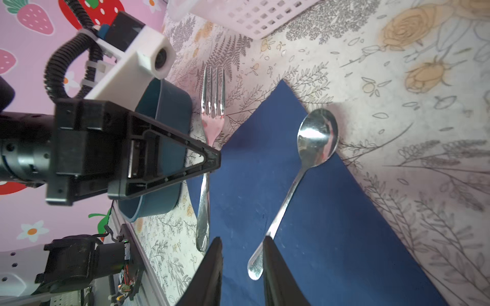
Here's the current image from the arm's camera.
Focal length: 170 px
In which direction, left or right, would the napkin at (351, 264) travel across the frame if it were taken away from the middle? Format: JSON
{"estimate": "right"}
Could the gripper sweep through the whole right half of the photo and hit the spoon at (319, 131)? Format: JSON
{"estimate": "yes"}
